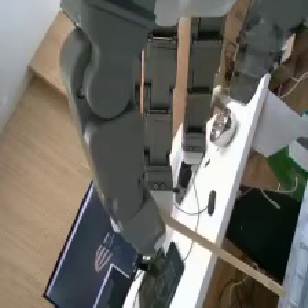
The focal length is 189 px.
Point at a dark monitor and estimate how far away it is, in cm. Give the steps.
Location: (90, 248)
Edge pixels: (64, 242), (134, 272)
Size in the image = sqrt((134 - 64)**2 + (272 - 242)**2) = 76 px
True size ~ 32.3 cm
Depth = focal length * true size / size in the image = 189 * 32.3 / 76 = 80.3 cm
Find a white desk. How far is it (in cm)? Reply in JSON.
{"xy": [231, 165], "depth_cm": 58.6}
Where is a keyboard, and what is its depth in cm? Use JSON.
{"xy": [161, 278], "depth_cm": 70.1}
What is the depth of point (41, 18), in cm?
219.2
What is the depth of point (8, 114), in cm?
232.1
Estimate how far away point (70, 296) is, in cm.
80.6
